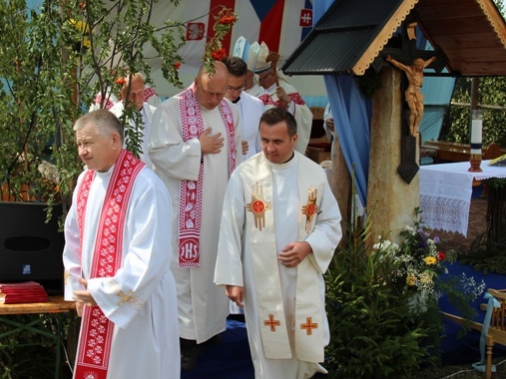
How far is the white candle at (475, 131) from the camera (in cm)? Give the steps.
Endpoints: (476, 119), (476, 143)
Real span ~ 19.7 cm
Span in pixels = 143 - 119 = 24 px
Focal length ~ 870 px
Distance from the camera = focal length * real span / span in pixels = 870 * 19.7 / 24 = 714.1 cm
